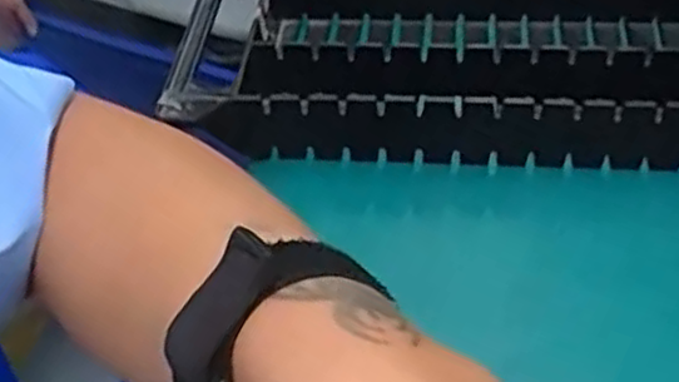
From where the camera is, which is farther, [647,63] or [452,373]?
[647,63]

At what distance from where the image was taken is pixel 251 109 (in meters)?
0.37

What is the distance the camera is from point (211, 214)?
0.27 meters

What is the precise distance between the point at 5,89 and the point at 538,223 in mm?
209

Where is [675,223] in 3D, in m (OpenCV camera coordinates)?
(0.134, 0.013, 0.345)

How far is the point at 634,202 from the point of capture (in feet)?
1.17

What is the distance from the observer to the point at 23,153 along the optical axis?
299 millimetres

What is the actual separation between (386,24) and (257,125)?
0.322ft

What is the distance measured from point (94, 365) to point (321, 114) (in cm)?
66.2

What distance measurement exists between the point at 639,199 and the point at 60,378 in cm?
74.2

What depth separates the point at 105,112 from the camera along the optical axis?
337 millimetres

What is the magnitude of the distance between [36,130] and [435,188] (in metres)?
0.16

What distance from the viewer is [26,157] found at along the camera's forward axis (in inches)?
11.79

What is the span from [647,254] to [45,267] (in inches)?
8.89

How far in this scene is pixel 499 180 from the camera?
14.62 inches

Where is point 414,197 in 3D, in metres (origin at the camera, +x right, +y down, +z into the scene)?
(0.032, 0.003, 0.372)

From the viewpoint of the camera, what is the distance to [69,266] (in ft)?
0.97

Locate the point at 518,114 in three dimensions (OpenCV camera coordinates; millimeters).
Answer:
(71, -30, 352)

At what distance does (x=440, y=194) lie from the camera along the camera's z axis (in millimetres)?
372
